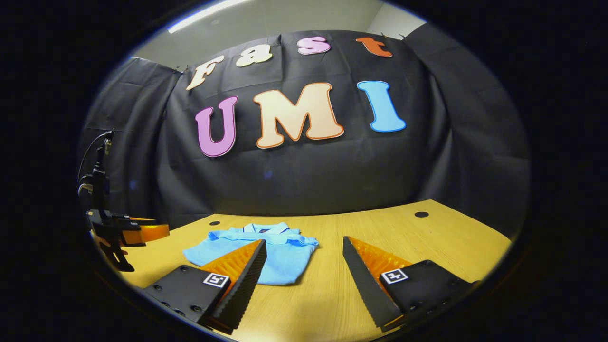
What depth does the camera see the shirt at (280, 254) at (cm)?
32.4 cm

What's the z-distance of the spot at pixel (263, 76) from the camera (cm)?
60.2 cm

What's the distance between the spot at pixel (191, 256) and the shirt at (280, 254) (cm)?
26.2 cm

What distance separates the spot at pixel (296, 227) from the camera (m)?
0.508 m

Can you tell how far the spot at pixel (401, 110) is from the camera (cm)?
51.7 cm

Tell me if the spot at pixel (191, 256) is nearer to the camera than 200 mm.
No

